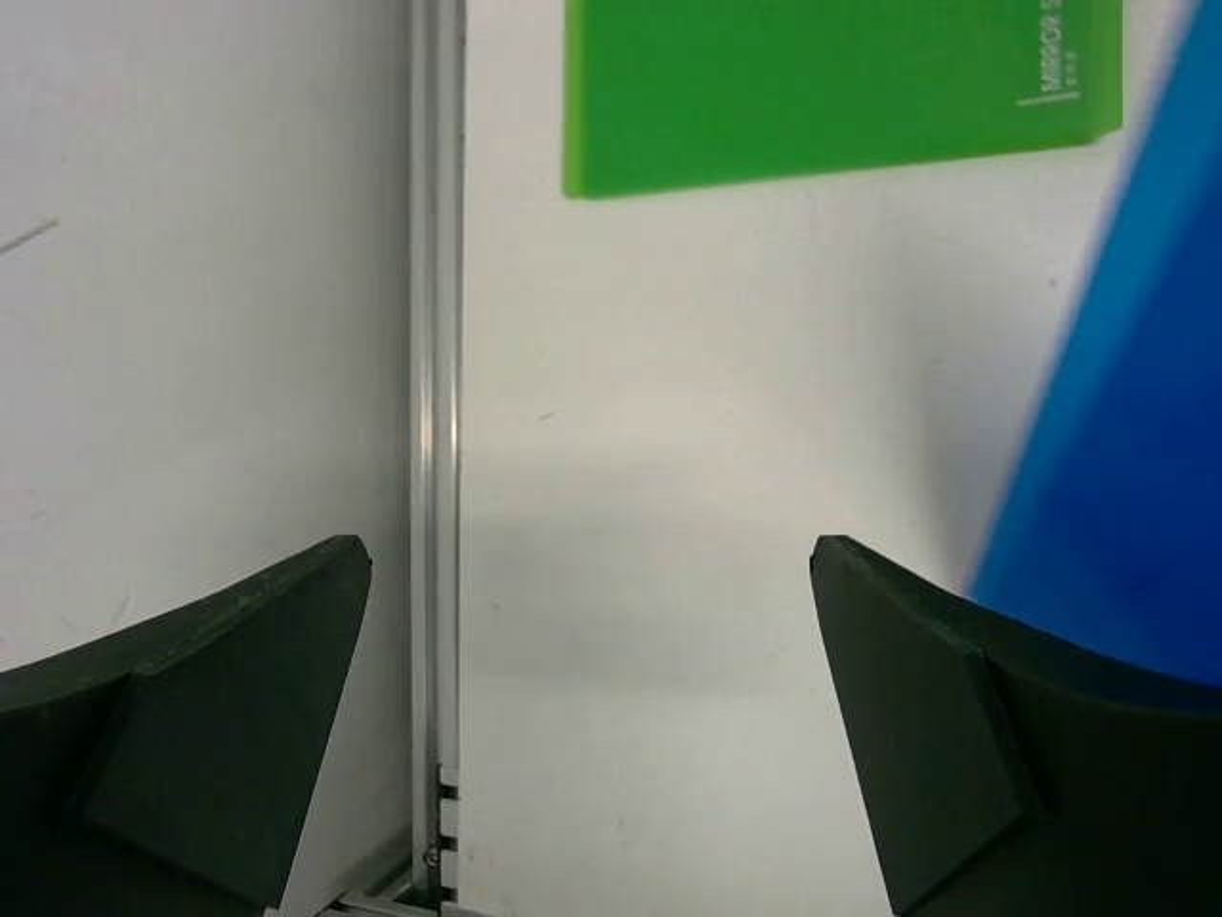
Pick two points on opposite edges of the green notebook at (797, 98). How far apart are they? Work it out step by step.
Real size: about 24.7 cm
Edge pixels: (566, 98), (1119, 98)
Size in pixels = 1119 - 566 = 553 px
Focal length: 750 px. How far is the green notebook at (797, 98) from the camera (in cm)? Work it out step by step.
Depth = focal length * real size / size in pixels = 750 * 24.7 / 553 = 33.5 cm
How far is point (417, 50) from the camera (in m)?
0.432
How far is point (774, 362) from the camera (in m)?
0.348
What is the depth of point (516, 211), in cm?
39.1
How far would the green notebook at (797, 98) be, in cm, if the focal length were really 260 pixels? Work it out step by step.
Depth = focal length * real size / size in pixels = 260 * 24.7 / 553 = 11.6 cm
